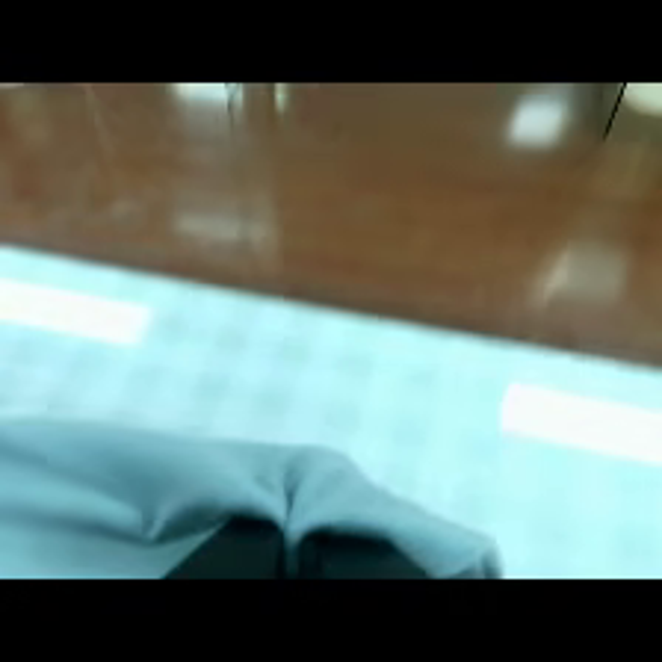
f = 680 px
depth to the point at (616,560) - 65.9 cm.
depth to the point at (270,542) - 15.0 cm.
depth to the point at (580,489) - 70.6 cm.
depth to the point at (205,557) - 14.0 cm.
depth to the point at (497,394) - 77.9 cm.
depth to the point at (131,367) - 82.4 cm.
